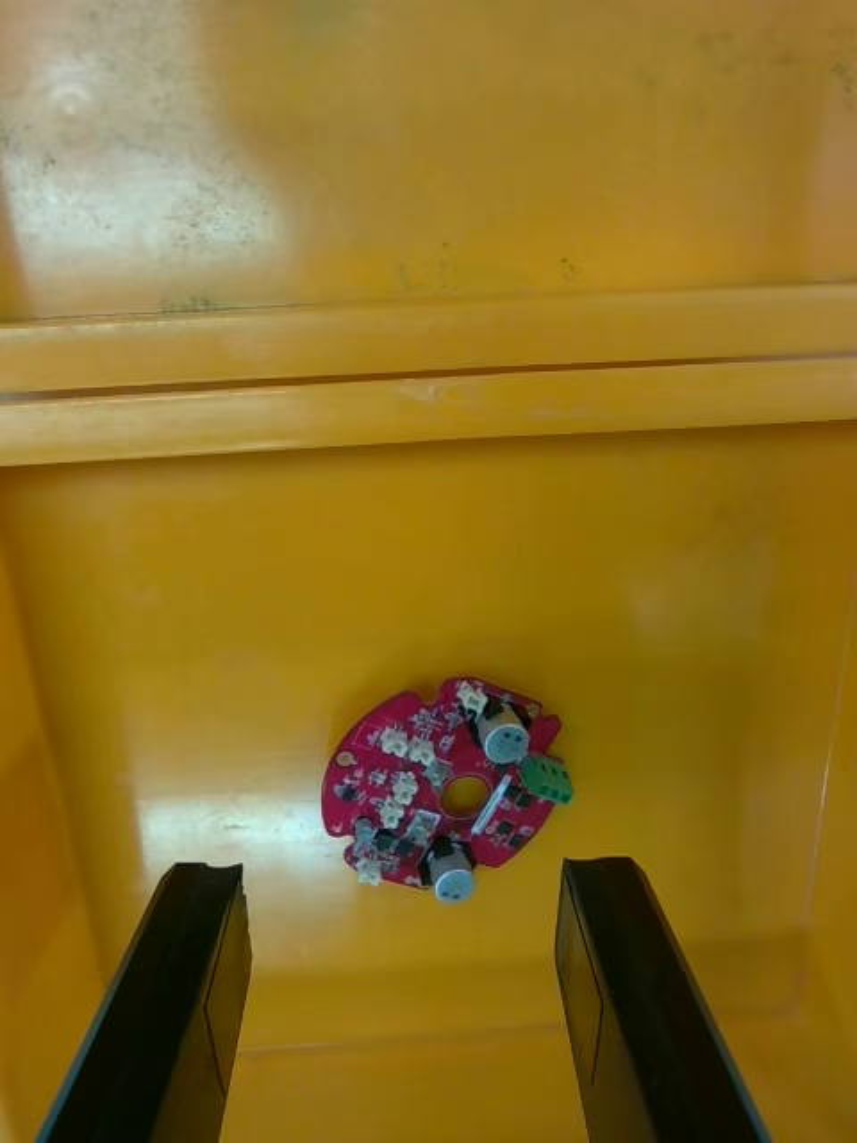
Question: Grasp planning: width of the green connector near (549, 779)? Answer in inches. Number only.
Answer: 0.6

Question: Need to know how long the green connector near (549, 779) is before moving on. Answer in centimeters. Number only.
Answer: 2.0

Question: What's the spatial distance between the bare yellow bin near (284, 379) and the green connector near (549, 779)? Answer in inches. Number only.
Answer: 6.9

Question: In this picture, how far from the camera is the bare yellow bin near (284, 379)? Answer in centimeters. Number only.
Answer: 16.4

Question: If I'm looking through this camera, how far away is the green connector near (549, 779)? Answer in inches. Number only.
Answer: 10.1

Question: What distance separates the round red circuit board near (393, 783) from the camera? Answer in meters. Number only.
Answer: 0.253

